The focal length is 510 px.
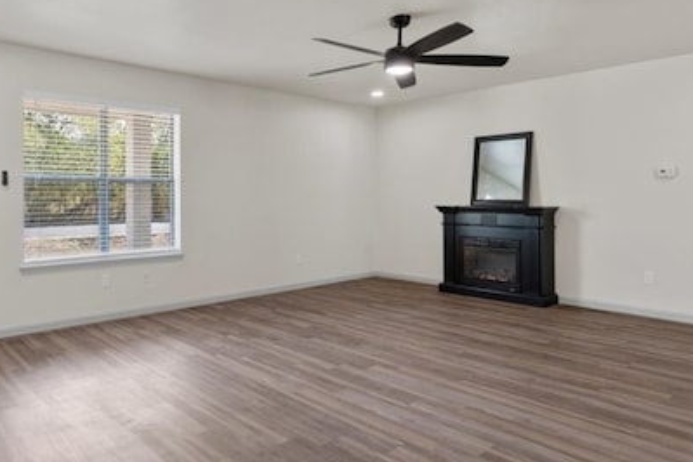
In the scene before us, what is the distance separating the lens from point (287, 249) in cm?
673

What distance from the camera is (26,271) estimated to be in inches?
172

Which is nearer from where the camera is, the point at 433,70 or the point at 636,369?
the point at 636,369

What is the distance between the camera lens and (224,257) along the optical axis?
6.00 metres

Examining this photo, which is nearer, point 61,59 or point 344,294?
point 61,59

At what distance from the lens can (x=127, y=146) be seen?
5099mm

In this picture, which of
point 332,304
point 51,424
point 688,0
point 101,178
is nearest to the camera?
point 51,424

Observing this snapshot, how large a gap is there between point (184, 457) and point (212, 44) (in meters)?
3.37

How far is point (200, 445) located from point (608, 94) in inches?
213

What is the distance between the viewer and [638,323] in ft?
17.8

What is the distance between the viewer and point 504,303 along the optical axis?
6.23 m

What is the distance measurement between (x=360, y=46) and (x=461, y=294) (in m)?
3.44

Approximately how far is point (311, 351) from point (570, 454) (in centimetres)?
201

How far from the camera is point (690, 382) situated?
12.3 ft

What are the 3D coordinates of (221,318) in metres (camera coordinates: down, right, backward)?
(0.88, -1.29, -5.18)

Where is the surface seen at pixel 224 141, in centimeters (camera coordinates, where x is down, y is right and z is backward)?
(-107, -146, -590)

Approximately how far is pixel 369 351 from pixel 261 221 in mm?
2709

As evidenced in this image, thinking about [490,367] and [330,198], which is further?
[330,198]

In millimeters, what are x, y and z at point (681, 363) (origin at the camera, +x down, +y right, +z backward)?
(949, 2407, -4178)

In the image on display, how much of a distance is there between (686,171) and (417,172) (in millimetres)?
3078

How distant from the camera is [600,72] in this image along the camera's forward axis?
584cm

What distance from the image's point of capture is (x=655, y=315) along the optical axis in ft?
18.7

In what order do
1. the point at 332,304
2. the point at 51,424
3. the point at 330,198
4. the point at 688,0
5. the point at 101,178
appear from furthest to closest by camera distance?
the point at 330,198 → the point at 332,304 → the point at 101,178 → the point at 688,0 → the point at 51,424
